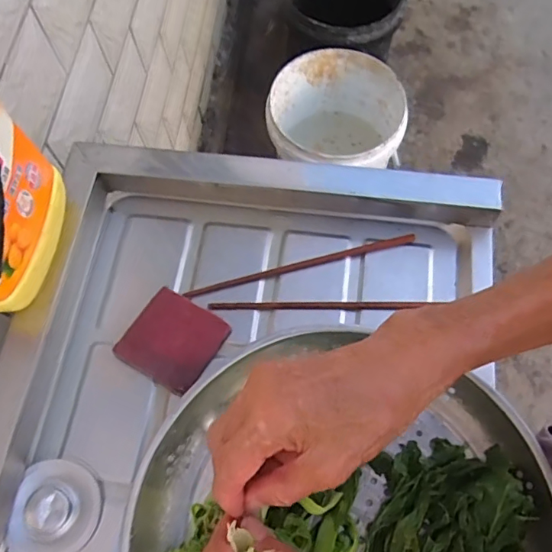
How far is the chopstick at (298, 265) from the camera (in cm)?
54.1
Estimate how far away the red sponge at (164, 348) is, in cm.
51.2
